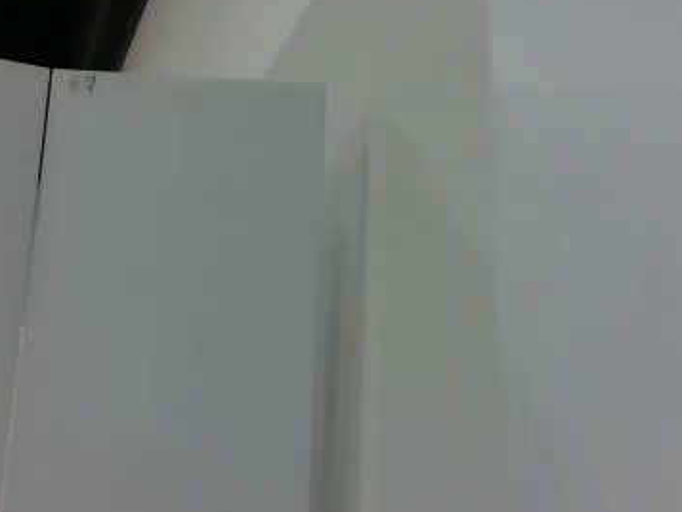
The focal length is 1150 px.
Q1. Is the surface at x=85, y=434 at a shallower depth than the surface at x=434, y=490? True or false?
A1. false

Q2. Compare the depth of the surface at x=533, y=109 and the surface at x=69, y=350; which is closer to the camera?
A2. the surface at x=533, y=109

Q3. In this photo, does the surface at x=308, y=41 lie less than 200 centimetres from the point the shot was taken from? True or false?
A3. true

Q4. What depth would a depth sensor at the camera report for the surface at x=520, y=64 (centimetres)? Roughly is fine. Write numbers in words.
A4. one hundred centimetres

